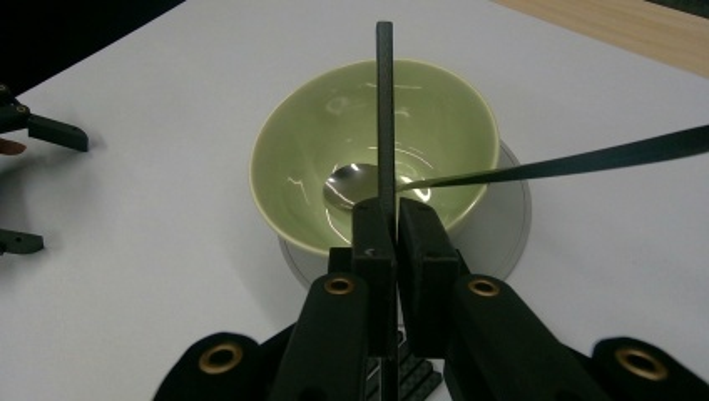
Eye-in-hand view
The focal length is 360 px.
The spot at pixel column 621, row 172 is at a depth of twenty-two centimetres.
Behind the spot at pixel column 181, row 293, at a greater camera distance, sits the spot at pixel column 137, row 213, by four centimetres.
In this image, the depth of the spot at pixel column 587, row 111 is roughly twenty-five centimetres.
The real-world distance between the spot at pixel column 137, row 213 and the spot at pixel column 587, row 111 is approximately thirty-three centimetres.
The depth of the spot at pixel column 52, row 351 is twenty-three centimetres.
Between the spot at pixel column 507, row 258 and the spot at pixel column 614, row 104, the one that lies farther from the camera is the spot at pixel column 614, row 104.
